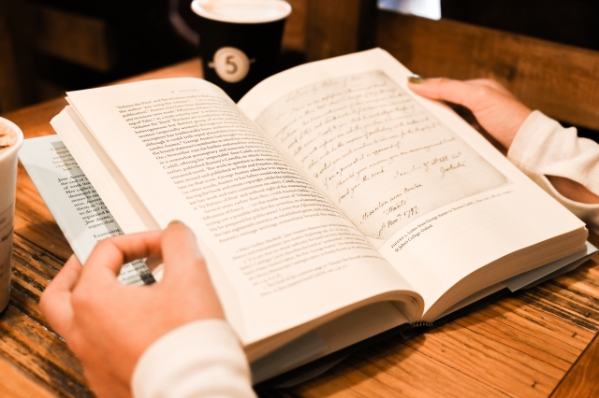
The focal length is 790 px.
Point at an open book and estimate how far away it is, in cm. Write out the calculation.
Position in the image: (321, 199)
Endpoints: (55, 128), (583, 255)
Size in the image = √((583 - 55)² + (255 - 128)²) = 543 px
Real size ≈ 30.0 cm
Distance = focal length · real size / size in the image = 790 · 30.0 / 543 = 43.6 cm
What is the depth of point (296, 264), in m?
0.385
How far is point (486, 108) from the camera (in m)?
0.549
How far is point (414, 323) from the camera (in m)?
0.413
